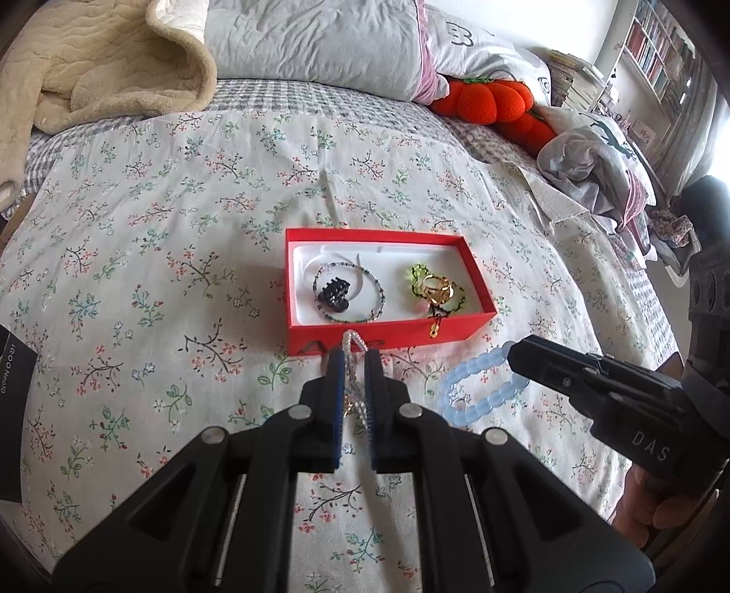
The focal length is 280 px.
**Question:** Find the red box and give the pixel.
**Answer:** (388, 330)

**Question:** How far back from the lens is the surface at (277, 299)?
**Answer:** 25.2 cm

